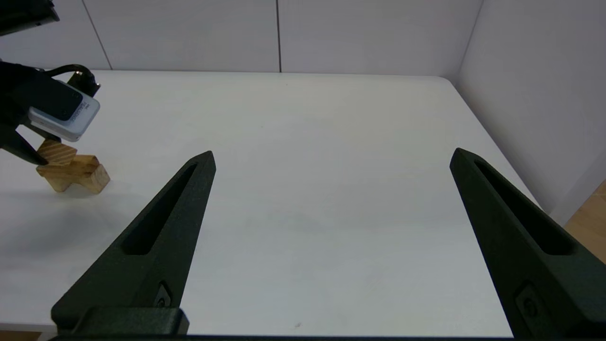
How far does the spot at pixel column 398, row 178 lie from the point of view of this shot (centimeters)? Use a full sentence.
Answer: Along the camera's viewing axis, the spot at pixel column 398, row 178 is 41.9 centimeters out.
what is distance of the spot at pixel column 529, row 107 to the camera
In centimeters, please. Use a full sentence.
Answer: Measured from the camera, the spot at pixel column 529, row 107 is 44.5 centimeters away.
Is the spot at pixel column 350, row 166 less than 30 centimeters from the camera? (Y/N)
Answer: N
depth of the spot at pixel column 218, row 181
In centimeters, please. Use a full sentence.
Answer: The spot at pixel column 218, row 181 appears at a camera distance of 42.0 centimeters.
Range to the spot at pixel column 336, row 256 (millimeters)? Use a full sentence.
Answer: The depth of the spot at pixel column 336, row 256 is 325 millimeters.
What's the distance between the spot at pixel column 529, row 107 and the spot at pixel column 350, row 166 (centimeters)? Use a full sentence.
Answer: The actual distance between the spot at pixel column 529, row 107 and the spot at pixel column 350, row 166 is close to 27.8 centimeters.
